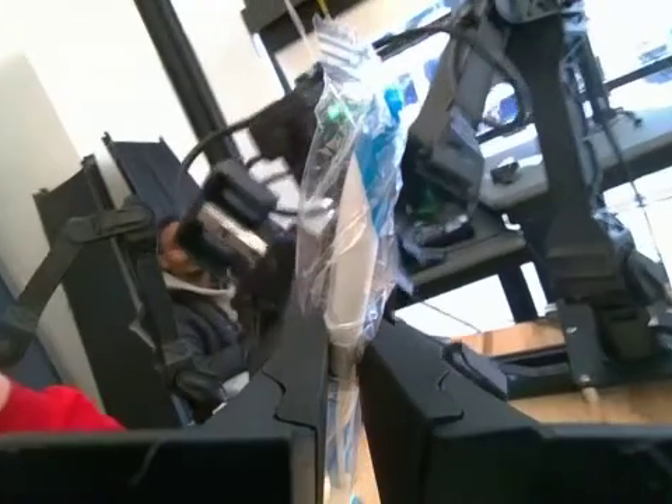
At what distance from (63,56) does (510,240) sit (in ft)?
5.347

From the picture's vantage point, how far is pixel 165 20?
66.4 cm

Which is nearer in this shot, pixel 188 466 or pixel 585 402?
pixel 188 466

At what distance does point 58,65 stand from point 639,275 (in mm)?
1855

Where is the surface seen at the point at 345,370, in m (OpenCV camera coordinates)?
(0.002, 0.024, 0.094)

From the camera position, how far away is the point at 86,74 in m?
1.556

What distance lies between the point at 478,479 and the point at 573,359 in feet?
1.907

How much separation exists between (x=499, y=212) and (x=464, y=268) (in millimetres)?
128

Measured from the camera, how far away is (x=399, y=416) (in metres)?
0.070

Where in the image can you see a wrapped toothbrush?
(350, 181)

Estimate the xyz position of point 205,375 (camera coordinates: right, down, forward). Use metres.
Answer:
(-0.208, 0.196, 0.705)

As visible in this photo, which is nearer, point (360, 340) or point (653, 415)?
point (360, 340)

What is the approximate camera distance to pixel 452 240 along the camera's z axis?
3.318ft

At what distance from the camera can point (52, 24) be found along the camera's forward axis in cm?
156.0

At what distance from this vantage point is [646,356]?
51.2 centimetres

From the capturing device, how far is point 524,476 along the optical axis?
4.0 cm

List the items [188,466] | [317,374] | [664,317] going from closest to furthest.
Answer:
[188,466] → [317,374] → [664,317]

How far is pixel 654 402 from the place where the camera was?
0.474 meters
